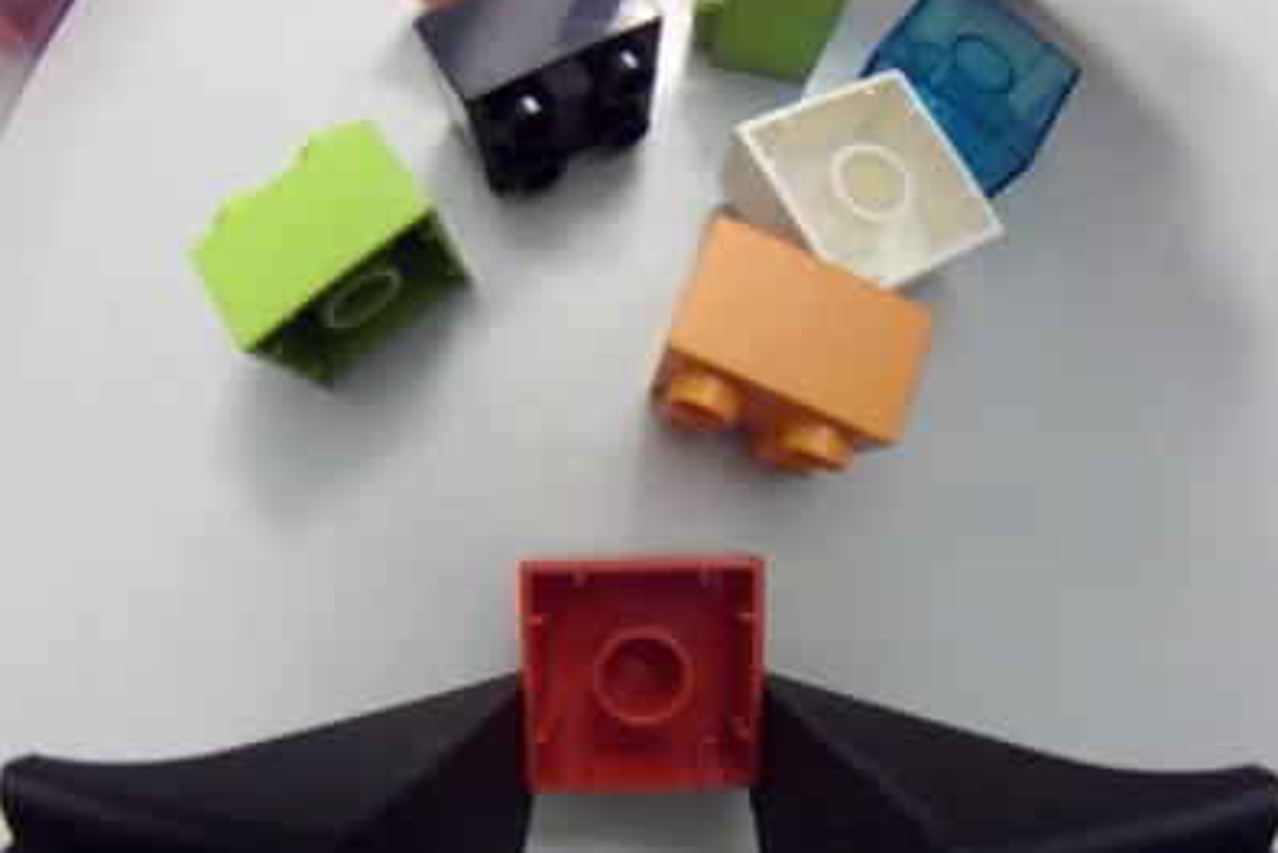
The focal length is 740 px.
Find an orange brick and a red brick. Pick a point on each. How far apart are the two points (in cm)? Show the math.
Orange brick: at (793, 335), depth ≈ 8.7 cm
Red brick: at (643, 666), depth ≈ 9.0 cm
Offset across the image ≈ 4.5 cm
Depth offset = 9.0 - 8.7 = 0.3 cm
Distance = √(offset across the image² + depth offset²) = √(4.5² + 0.3²) = 4.5 cm
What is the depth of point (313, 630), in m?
0.113
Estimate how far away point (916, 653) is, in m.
0.118
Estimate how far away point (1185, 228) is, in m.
0.125
